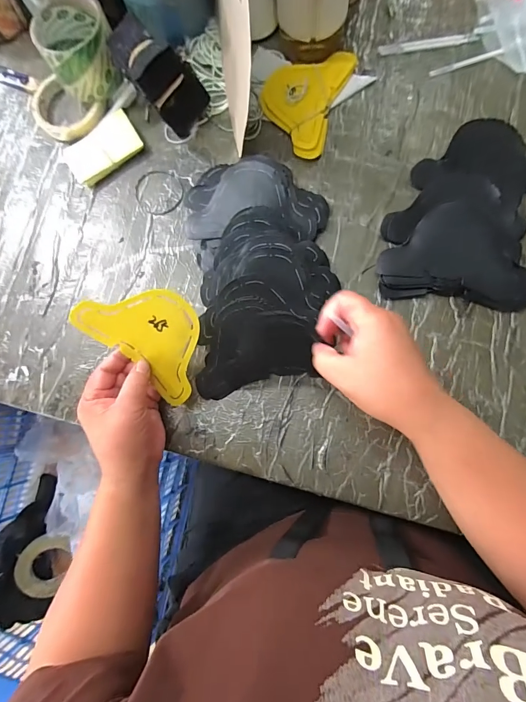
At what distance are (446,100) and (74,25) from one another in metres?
0.454

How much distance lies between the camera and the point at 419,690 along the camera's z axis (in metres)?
0.191

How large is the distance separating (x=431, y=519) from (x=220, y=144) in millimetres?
481

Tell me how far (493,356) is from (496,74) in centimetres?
33.0

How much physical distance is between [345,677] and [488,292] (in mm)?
350

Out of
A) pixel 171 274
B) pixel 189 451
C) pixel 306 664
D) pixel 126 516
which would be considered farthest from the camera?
pixel 171 274

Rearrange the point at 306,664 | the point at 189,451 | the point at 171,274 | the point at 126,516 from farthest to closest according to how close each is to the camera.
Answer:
the point at 171,274 > the point at 189,451 > the point at 126,516 > the point at 306,664

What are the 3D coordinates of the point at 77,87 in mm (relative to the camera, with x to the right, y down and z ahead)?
(-226, -319, 423)

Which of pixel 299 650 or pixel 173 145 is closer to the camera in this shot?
pixel 299 650

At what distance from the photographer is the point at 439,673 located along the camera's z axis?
0.646ft

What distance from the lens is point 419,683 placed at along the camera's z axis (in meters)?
0.194

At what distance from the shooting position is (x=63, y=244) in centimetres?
43.3

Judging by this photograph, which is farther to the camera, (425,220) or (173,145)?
(173,145)

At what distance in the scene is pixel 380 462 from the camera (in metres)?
0.357

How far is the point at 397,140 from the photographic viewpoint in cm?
41.3

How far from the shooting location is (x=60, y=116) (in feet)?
1.508

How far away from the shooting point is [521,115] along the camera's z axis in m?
0.400

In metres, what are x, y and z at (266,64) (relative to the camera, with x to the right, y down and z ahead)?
(0.004, -0.358, 0.439)

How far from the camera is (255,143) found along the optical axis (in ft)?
1.436

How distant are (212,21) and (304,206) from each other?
294 millimetres

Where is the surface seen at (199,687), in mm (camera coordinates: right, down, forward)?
(-34, 182, 188)

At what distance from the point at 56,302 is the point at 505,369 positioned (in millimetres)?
509

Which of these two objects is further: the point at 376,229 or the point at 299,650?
the point at 376,229
